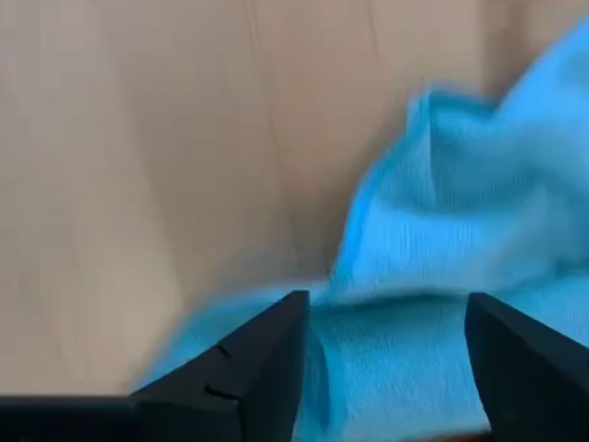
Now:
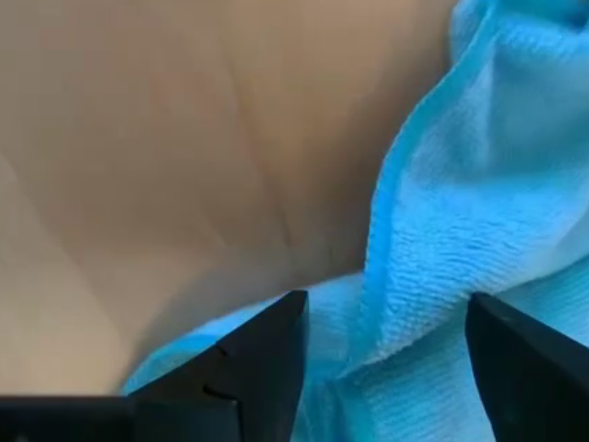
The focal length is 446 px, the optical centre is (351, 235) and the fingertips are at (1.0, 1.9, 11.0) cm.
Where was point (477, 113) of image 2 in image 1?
[422, 167]
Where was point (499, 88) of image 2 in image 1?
[434, 154]
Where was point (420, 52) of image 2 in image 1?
[390, 127]
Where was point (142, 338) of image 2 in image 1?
[191, 296]
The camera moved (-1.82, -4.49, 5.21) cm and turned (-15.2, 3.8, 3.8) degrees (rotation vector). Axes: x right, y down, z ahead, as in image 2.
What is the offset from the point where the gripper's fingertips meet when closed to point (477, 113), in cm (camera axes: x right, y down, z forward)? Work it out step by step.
In image 1: (422, 167)
Lens distortion: small
Corrected for the turn = (422, 167) rotated by (15.2, -3.8, -3.8) degrees = (387, 35)
Disparity in x = 387 − 477 = -90 px
Pixels from centre = 387 − 351 = 36 px
Depth = (focal length × move right − pixels from centre × move ahead) ÷ disparity = (446 × (-1.82) − 36 × 5.21) ÷ (-90) = (-811.72 − 187.56) ÷ (-90) = -999.28 ÷ (-90) = 11.1 cm
Right of the camera = (x − centre x) × depth ÷ focal length = (477 − 351) × 11.1 ÷ 446 = 3.1 cm
Down from the camera = (y − centre y) × depth ÷ focal length = (113 − 235) × 11.1 ÷ 446 = -3.0 cm
Offset = (right, down, depth) − fingertips = (3.1, -3.0, 11.1) − (1.0, 1.9, 11.0) = (2.1, -4.9, 0.1) cm
Would closing now pinch that exact spot? no
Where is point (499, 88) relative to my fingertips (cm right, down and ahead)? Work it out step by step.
In image 1: (434, 154)
Lens distortion: small
Corrected for the turn = (434, 154) rotated by (15.2, -3.8, -3.8) degrees = (400, 19)
Disparity in x = 400 − 499 = -99 px
Pixels from centre = 400 − 351 = 49 px
Depth = (focal length × move right − pixels from centre × move ahead) ÷ disparity = (446 × (-1.82) − 49 × 5.21) ÷ (-99) = (-811.72 − 255.29) ÷ (-99) = -1067.01 ÷ (-99) = 10.8 cm
Right of the camera = (x − centre x) × depth ÷ focal length = (499 − 351) × 10.8 ÷ 446 = 3.6 cm
Down from the camera = (y − centre y) × depth ÷ focal length = (88 − 235) × 10.8 ÷ 446 = -3.6 cm
Offset = (right, down, depth) − fingertips = (3.6, -3.6, 10.8) − (1.0, 1.9, 11.0) = (2.6, -5.5, -0.2) cm
Would closing now pinch that exact spot? no
